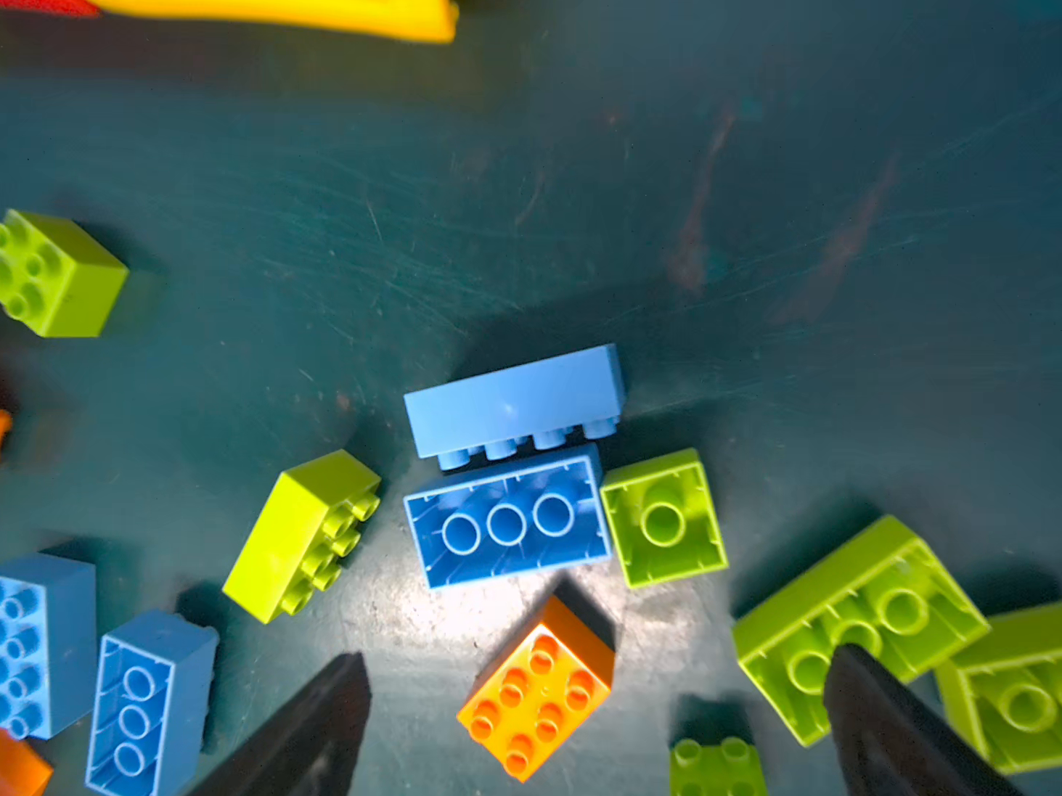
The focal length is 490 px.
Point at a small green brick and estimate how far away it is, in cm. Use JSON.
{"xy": [56, 279], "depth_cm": 17.6}
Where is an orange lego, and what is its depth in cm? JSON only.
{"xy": [544, 684], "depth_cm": 16.6}
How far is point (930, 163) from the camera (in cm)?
15.0
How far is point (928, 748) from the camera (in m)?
0.068
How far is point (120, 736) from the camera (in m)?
0.197
